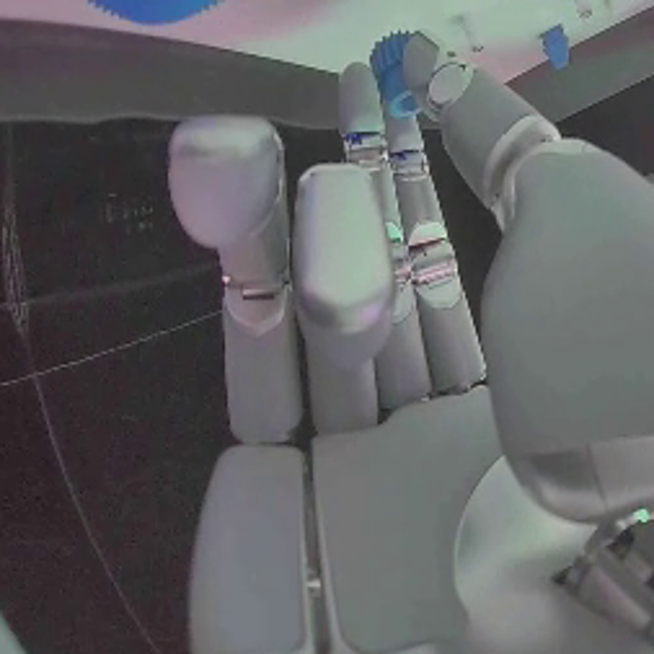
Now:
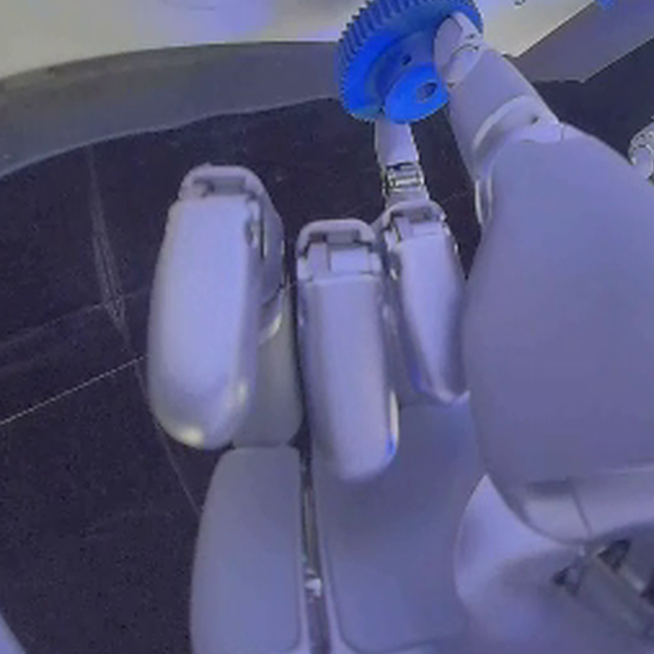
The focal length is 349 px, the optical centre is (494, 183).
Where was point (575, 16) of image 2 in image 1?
[528, 72]
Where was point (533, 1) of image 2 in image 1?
[486, 52]
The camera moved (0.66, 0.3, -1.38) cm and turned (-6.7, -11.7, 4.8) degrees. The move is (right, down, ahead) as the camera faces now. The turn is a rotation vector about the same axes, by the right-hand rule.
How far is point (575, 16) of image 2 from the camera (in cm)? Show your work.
In image 1: (528, 72)
Lens distortion: too large to triangulate
Depth by eye: about 34.0 cm
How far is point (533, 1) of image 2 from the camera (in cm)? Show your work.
In image 1: (486, 52)
Lens distortion: too large to triangulate
Depth by eye: about 26.1 cm
